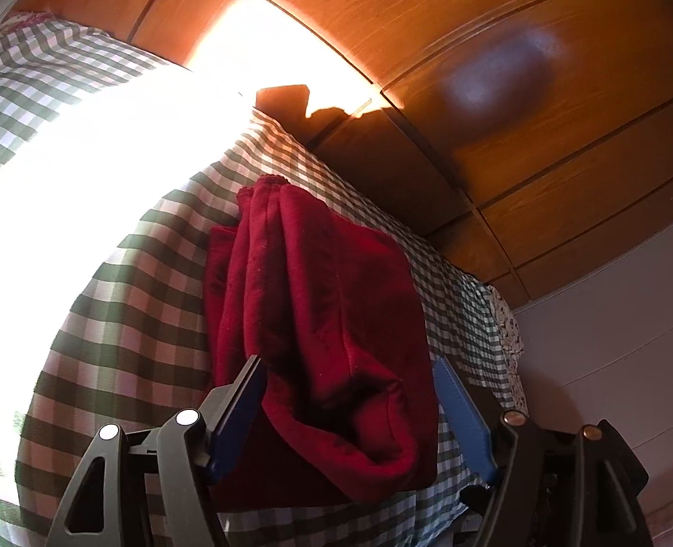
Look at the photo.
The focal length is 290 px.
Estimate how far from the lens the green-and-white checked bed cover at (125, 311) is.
Roughly 6.2in.
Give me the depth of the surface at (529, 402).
Roughly 37.8in from the viewpoint.
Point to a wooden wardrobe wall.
(516, 64)
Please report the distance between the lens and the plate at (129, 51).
No plate in view, so I can't say.
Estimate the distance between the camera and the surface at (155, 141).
Somewhere near 8.9in.
